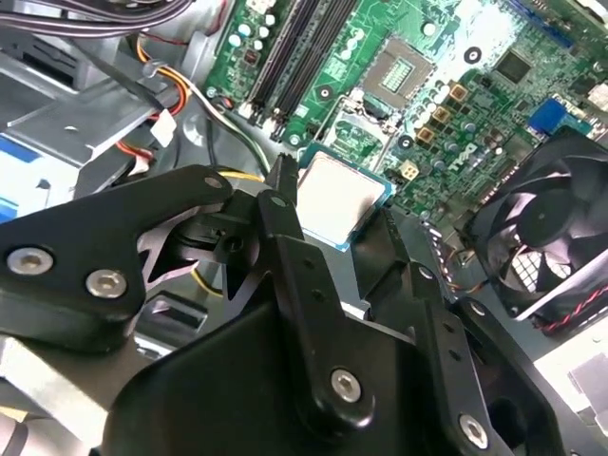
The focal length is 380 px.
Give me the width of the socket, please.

3.7 cm.

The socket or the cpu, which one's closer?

The cpu.

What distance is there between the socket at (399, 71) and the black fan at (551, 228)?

14.4 cm.

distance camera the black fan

20.9 cm.

